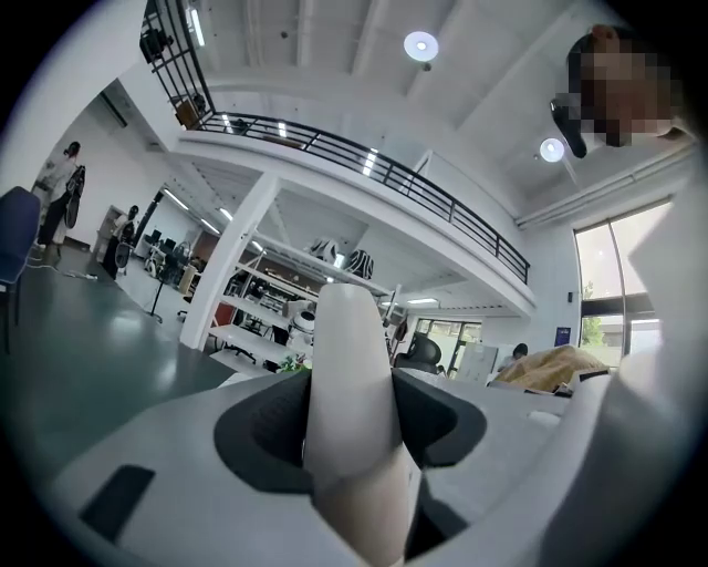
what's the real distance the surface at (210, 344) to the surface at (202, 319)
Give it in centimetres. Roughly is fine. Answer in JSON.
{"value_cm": 97}
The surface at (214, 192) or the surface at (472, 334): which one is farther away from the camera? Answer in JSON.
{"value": "surface at (472, 334)"}
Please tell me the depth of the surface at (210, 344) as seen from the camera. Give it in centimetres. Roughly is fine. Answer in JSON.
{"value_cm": 208}
